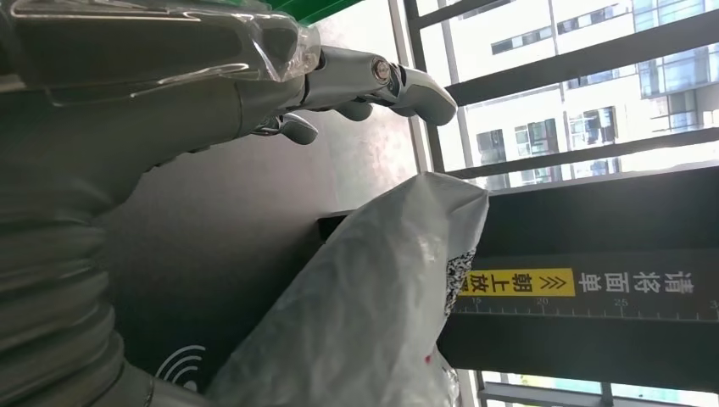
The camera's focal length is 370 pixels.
Q1. How far away from the viewer does pixel (131, 341) sit? [cm]
A1. 19.9 cm

